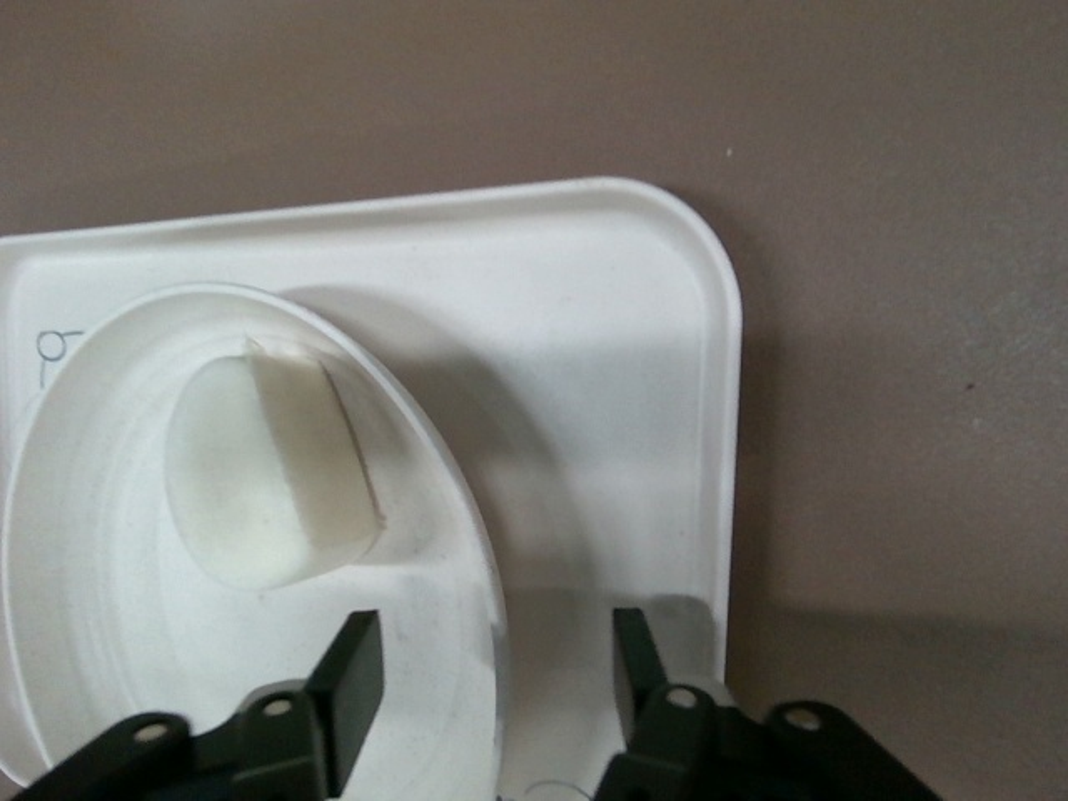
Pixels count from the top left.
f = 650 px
narrower than 4 inches, the bun? (Y/N)
Y
Estimate the real-world distance between the bun located at (274,474) and the tray located at (619,317). (Unit: inches)
approx. 3.8 inches
What is the distance between the camera and the bun (inches)?
approx. 6.5 inches
